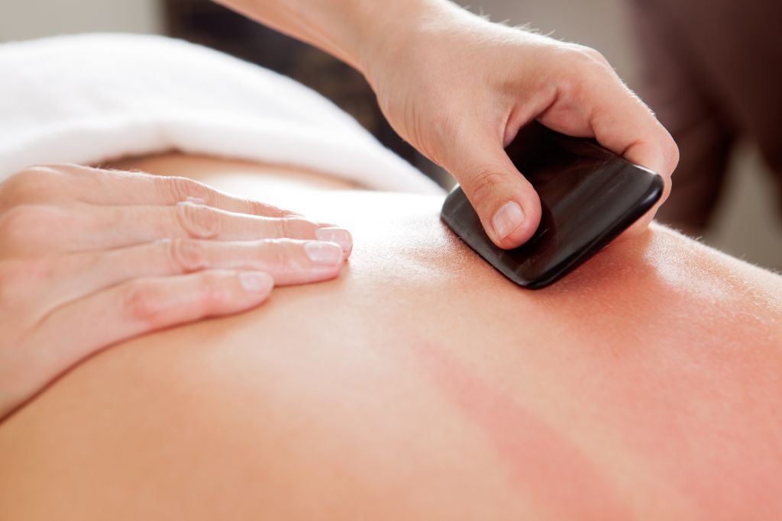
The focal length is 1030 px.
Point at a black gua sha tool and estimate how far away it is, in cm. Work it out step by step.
Pixel: (564, 201)
Edge pixels: (469, 246), (646, 168)
Apparent size = √((646 - 469)² + (246 - 168)²) = 193 px
Actual size ≈ 5.5 cm
Depth = focal length × actual size / apparent size = 1030 × 5.5 / 193 = 29.4 cm
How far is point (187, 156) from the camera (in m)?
0.402
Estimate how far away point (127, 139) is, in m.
0.384
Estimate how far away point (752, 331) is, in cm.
28.2
